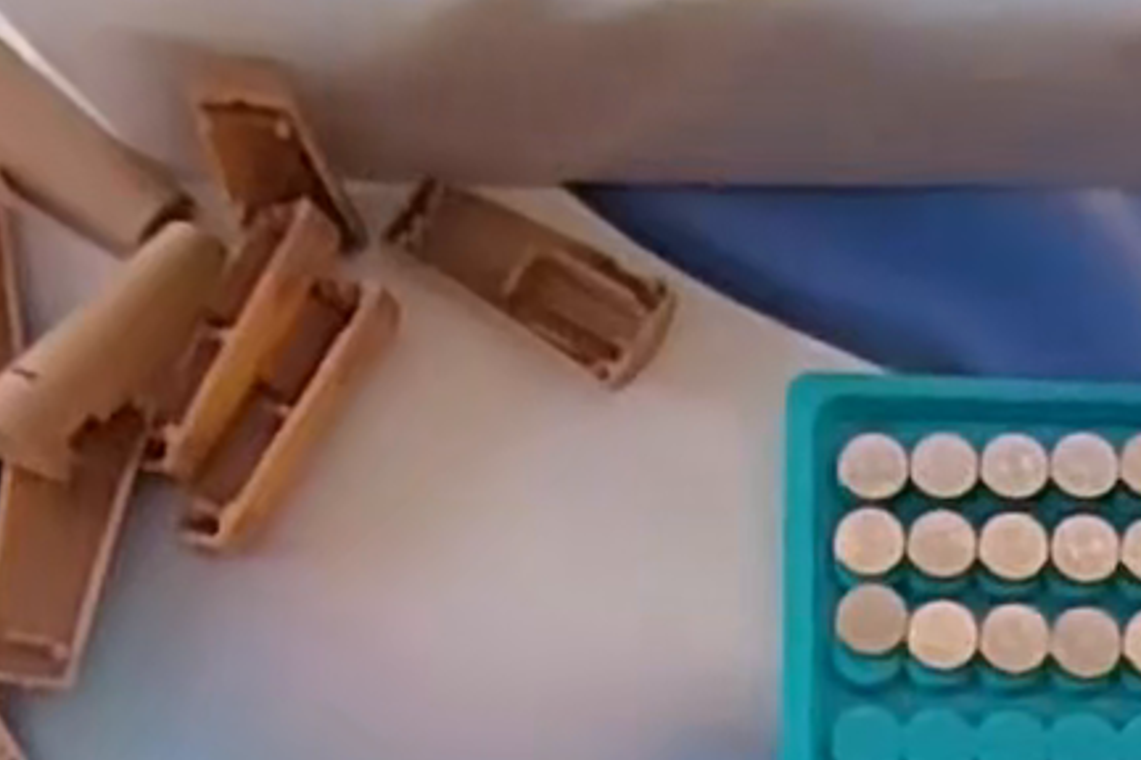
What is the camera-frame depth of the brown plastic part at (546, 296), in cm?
34.0
